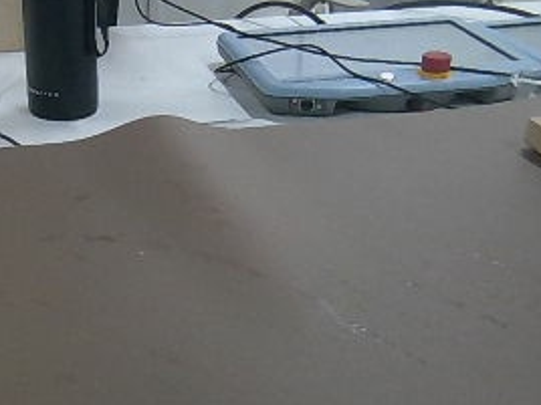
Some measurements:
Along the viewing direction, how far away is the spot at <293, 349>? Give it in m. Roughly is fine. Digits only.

0.38

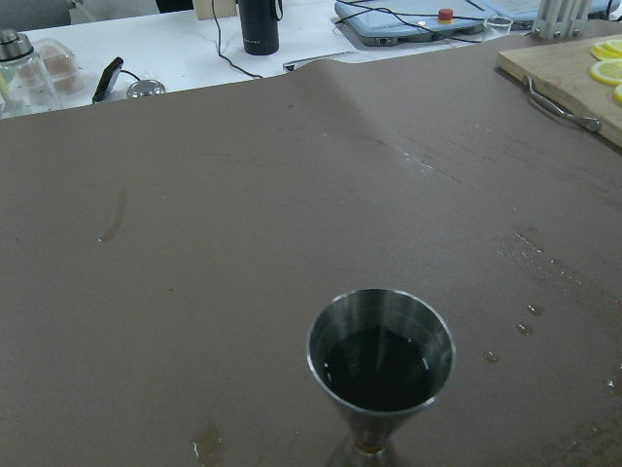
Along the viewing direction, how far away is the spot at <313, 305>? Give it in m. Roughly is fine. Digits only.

0.30

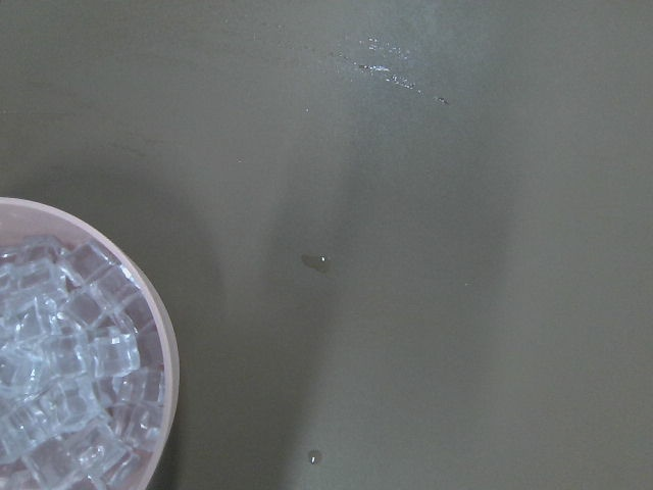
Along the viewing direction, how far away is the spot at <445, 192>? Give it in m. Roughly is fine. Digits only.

0.35

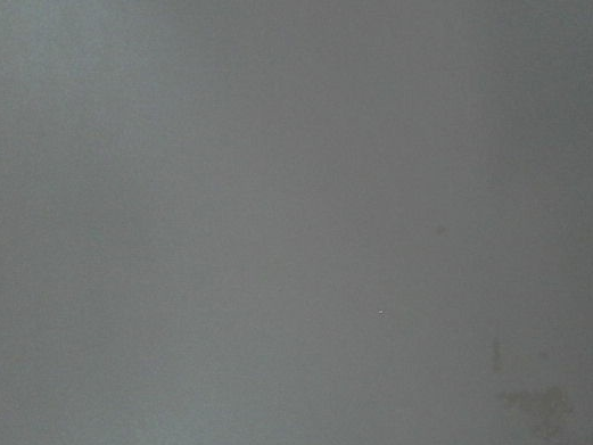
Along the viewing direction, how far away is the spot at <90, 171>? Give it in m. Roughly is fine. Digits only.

0.37

